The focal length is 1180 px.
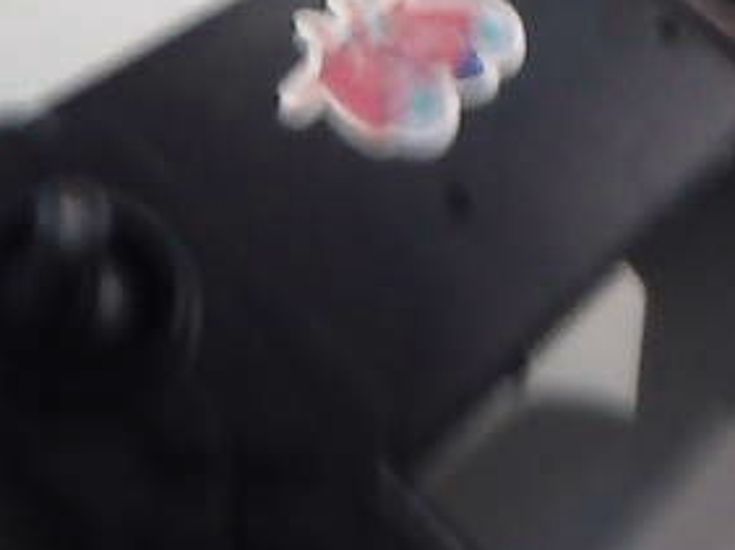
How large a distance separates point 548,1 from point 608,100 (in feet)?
0.08

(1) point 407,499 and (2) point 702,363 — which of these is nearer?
(1) point 407,499

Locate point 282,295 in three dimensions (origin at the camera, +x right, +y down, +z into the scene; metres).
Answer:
(-0.012, 0.003, 0.174)

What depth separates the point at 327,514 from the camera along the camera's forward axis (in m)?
0.15

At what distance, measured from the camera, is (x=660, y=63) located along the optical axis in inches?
8.85

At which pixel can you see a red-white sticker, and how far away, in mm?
[407,58], 205 mm

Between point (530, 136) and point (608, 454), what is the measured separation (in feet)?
0.20

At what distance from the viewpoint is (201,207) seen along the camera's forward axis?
0.578ft

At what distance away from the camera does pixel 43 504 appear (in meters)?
0.14

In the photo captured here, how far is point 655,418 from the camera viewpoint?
0.745 feet

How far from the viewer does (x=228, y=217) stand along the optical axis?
0.584 ft

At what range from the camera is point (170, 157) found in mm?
179

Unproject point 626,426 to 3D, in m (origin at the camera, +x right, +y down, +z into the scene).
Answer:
(0.048, 0.028, 0.224)

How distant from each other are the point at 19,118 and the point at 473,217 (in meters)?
0.07

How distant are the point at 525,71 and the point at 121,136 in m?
0.08

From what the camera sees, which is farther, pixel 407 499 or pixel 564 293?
pixel 564 293

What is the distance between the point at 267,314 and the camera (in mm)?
167

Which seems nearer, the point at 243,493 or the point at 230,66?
the point at 243,493
